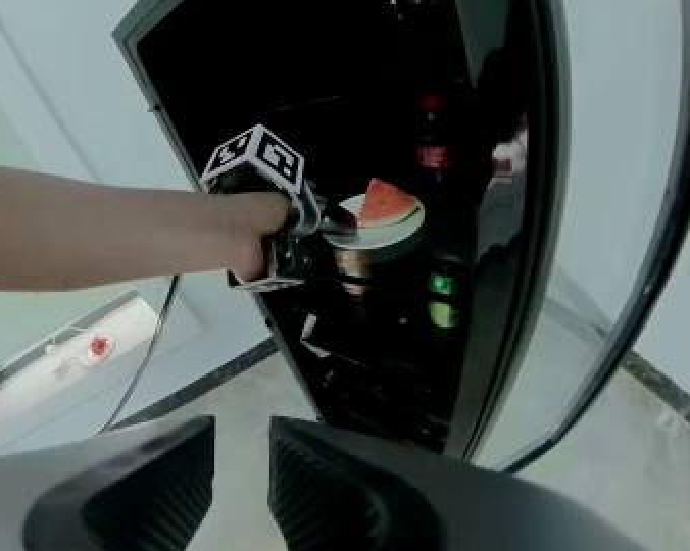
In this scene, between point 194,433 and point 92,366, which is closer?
point 194,433

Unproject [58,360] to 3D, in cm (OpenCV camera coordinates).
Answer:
(-104.0, 33.4, 80.2)

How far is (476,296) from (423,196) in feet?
0.99

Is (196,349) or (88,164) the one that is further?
(196,349)

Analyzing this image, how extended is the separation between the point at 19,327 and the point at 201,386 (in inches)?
27.39

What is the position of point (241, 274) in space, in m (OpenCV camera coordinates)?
(-0.097, -0.001, 0.281)

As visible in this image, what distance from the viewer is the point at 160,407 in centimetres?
95.0

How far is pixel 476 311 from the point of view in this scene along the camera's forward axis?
0.23m

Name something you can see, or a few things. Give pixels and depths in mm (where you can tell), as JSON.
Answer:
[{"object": "fridge door", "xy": [556, 62]}, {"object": "plate", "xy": [390, 239], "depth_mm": 432}]

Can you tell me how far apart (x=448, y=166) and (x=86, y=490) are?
18.11 inches

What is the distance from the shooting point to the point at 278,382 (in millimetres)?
1049

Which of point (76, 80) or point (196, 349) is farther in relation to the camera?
point (196, 349)

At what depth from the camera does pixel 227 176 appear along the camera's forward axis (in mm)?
278

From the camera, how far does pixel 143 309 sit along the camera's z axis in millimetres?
909

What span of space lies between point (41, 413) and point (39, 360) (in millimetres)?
275

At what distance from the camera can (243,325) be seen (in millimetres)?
1004

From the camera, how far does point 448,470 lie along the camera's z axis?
2.89 inches

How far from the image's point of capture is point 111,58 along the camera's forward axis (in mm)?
458
